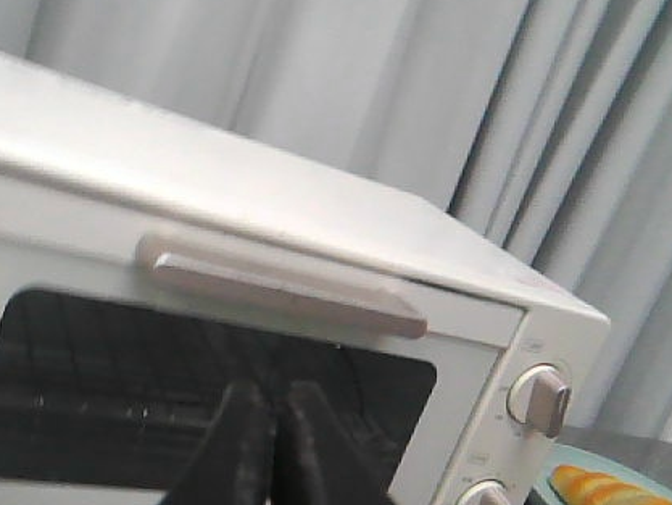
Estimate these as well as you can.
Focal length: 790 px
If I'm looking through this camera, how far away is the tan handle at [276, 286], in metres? 0.327 meters
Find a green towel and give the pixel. This image doesn't seem to have a green towel in it.
